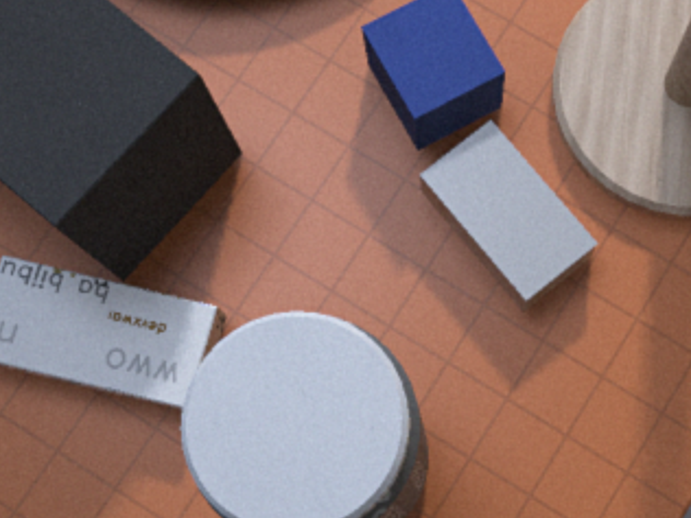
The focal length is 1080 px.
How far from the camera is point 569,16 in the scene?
0.54 metres

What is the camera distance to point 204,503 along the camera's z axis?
49.3 centimetres

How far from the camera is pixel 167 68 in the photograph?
1.482ft

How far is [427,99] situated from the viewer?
1.608 feet

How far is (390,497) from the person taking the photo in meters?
0.36

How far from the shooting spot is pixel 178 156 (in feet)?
1.58

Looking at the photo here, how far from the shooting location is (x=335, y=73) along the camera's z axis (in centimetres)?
54.2

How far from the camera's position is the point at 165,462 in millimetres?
500
